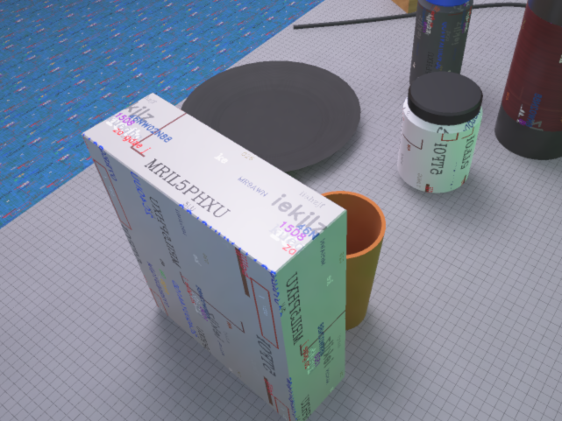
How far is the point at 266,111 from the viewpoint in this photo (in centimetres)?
67.8

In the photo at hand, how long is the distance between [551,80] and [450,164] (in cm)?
12.6

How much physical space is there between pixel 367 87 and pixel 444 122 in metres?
0.22

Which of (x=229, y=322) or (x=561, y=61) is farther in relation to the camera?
(x=561, y=61)

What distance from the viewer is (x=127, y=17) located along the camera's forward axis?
2.75 m

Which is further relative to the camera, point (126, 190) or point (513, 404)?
point (513, 404)

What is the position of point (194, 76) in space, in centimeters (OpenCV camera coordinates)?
(-36.1, -56.0, 237.2)

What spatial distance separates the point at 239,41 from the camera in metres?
2.54

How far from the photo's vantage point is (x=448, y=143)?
0.52m

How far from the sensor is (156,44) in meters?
2.57

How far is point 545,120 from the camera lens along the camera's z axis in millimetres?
555

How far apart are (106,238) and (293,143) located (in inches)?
8.82

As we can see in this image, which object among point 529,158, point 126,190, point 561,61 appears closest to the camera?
point 126,190

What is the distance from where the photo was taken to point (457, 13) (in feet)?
1.95

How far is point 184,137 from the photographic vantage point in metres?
0.35

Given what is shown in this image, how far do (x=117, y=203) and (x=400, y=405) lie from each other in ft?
0.84

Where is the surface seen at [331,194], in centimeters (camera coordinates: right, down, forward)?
(3.9, -1.2, 42.5)
